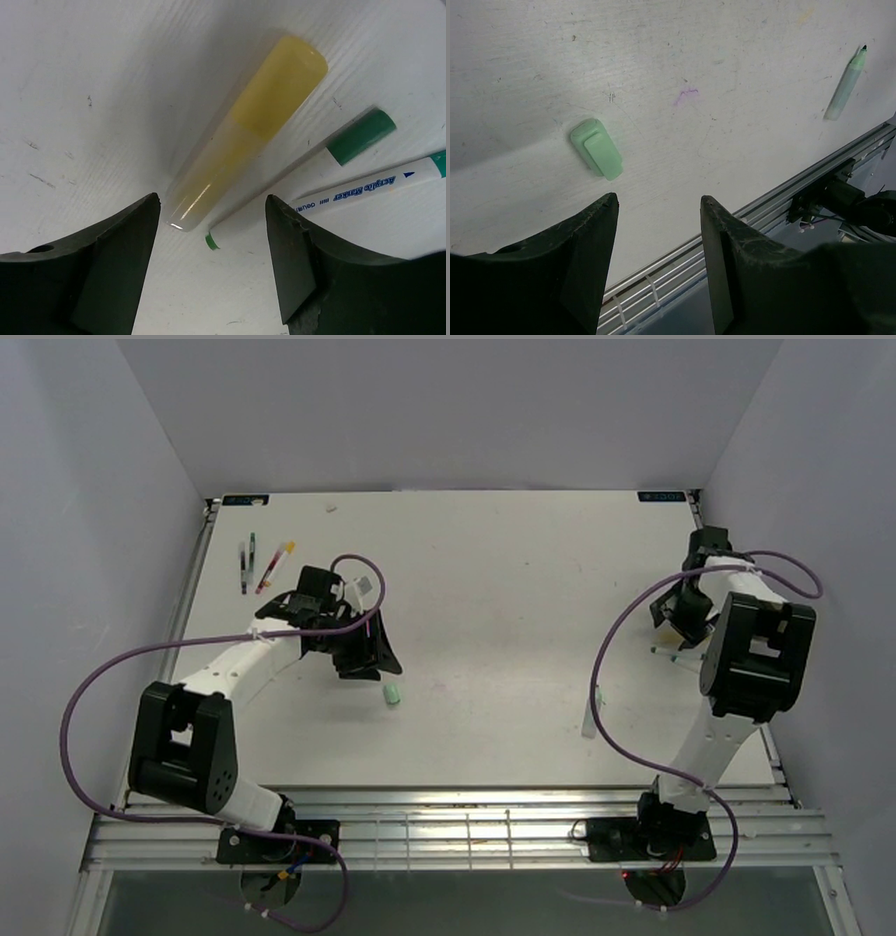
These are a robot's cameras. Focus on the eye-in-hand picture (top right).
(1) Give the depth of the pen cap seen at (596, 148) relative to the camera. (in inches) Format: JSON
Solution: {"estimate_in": 7.3}
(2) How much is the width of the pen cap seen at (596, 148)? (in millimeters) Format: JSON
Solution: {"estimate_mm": 23}
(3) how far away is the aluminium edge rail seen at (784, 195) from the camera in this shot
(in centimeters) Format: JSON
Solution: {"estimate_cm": 45.9}
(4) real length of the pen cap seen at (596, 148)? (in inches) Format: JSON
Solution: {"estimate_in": 1.9}
